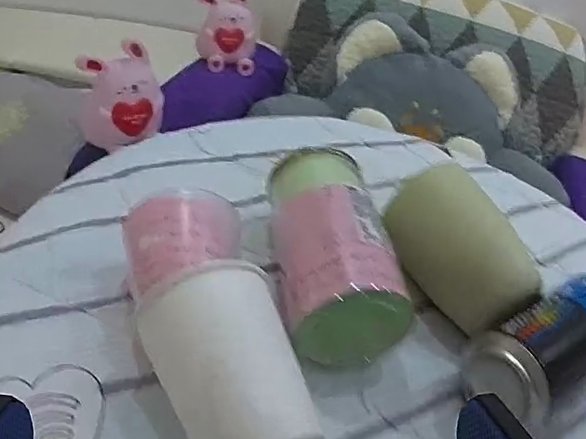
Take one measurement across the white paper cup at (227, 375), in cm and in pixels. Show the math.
Real size ≈ 5.6 cm
Opposite edges: (170, 398), (292, 351)
Size in pixels = √((292 - 170)² + (398 - 351)²) = 131 px
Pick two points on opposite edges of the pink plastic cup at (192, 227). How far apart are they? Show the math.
Real size ≈ 6.5 cm
Opposite edges: (127, 257), (236, 209)
Size in pixels = √((236 - 127)² + (257 - 209)²) = 119 px
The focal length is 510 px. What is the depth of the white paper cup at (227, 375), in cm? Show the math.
Distance = focal length · real size / size in pixels = 510 · 5.6 / 131 = 21.8 cm
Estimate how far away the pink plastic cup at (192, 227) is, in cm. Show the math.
Distance = focal length · real size / size in pixels = 510 · 6.5 / 119 = 27.9 cm
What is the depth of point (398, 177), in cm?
42.9
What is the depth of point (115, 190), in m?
0.369
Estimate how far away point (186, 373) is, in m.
0.207
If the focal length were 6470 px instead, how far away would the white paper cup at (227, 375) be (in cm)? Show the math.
Distance = focal length · real size / size in pixels = 6470 · 5.6 / 131 = 276.6 cm
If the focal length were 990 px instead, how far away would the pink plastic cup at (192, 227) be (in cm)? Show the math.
Distance = focal length · real size / size in pixels = 990 · 6.5 / 119 = 54.1 cm
